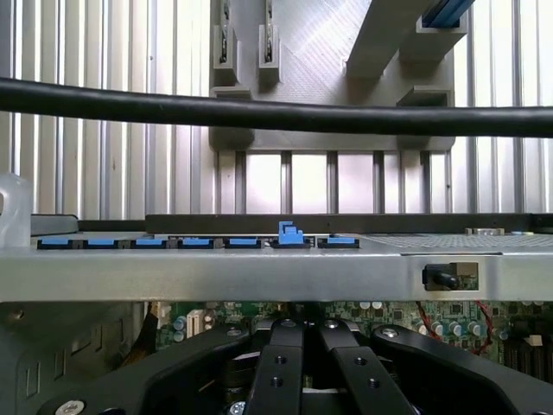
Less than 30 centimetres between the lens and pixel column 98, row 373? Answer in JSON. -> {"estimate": true}
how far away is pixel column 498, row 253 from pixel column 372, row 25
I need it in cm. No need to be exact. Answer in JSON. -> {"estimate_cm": 17}
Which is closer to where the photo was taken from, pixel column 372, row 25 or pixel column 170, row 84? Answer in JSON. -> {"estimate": "pixel column 372, row 25"}
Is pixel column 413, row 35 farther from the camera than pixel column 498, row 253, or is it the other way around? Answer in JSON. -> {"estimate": "pixel column 413, row 35"}
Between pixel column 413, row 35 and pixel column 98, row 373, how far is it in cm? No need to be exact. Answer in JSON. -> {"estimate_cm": 32}
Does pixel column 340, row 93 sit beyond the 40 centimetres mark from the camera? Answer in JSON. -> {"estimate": false}
